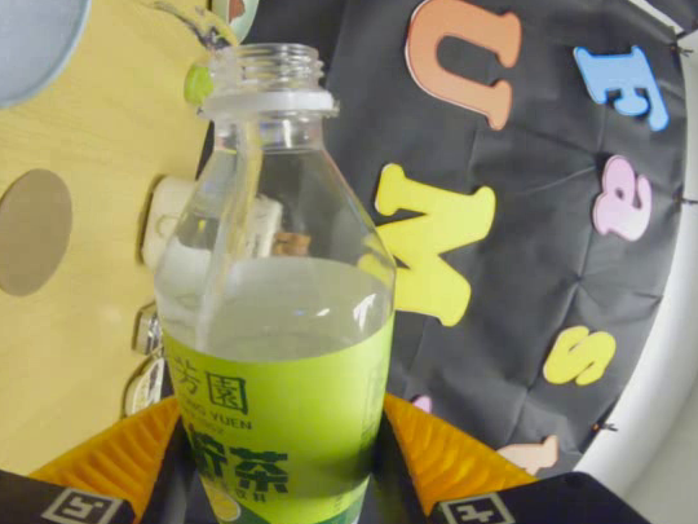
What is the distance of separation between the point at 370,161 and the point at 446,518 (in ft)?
2.63

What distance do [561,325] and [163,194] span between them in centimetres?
98.1

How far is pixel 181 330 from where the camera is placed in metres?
0.09

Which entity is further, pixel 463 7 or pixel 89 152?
pixel 463 7

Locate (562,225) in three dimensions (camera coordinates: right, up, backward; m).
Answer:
(0.529, 0.089, -0.921)

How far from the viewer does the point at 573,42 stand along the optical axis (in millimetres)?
809

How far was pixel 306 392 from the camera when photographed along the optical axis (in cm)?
9.3

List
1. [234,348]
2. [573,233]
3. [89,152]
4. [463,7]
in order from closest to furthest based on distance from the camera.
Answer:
[234,348] < [89,152] < [463,7] < [573,233]

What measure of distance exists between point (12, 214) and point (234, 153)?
30.2 cm

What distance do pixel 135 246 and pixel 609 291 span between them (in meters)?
1.14

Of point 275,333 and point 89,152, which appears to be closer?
point 275,333

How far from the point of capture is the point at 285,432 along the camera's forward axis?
0.314 ft

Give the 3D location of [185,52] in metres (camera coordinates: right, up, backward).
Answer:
(-0.254, 0.386, -0.550)

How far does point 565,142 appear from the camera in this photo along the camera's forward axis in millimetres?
876

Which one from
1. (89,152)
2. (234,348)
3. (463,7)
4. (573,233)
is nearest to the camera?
(234,348)

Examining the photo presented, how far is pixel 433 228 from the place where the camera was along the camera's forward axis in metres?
0.88

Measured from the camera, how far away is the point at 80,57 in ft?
0.94

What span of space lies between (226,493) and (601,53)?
4.124 feet

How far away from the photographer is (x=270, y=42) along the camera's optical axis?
27.82 inches

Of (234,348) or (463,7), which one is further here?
(463,7)

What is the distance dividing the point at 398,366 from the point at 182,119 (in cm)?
74.9

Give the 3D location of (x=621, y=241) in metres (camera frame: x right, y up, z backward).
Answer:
(0.757, 0.045, -0.963)

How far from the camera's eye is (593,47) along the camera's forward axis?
82.2cm
